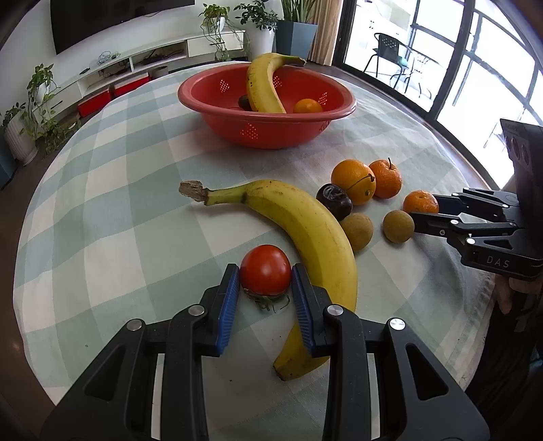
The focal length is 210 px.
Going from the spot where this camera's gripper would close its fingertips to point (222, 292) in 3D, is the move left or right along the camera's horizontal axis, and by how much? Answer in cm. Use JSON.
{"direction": "left", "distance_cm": 2.0}

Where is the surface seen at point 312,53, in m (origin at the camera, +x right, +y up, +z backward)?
(0.597, 2.035, -1.954)

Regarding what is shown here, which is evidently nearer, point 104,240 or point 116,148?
point 104,240

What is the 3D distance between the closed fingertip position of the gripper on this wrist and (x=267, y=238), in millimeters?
31

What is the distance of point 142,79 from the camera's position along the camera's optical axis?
1.336m

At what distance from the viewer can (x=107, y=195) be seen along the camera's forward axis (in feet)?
0.537

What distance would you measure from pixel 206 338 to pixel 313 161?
0.186 meters

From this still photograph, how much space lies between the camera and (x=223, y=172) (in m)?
0.189

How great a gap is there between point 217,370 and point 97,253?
130 mm

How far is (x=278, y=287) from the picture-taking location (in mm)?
112

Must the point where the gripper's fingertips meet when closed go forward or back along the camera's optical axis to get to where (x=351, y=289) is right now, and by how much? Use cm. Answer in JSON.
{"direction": "back", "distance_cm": 2.1}

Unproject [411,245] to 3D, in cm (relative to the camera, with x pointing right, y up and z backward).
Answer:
(13.5, -2.6, -15.7)

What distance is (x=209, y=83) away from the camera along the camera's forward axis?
0.225 metres

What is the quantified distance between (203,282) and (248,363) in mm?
61

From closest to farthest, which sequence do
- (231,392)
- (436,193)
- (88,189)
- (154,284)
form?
(231,392)
(154,284)
(88,189)
(436,193)

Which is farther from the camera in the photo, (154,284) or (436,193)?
(436,193)

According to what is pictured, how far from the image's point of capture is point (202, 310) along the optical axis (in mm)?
77

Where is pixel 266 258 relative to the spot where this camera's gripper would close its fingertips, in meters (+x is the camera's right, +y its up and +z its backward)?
(0.001, 0.012, 0.014)

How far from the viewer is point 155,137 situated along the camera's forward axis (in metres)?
0.221

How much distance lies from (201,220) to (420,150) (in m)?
0.322

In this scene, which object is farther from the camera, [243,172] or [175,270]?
[243,172]

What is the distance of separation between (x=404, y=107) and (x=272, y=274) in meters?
2.443

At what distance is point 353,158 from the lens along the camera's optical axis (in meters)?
0.214

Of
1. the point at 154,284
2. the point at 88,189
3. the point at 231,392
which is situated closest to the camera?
the point at 231,392

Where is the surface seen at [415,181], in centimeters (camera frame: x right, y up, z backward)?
(18.6, 4.4, -20.6)

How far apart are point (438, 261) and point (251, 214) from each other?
184 mm

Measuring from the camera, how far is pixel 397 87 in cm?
184.1
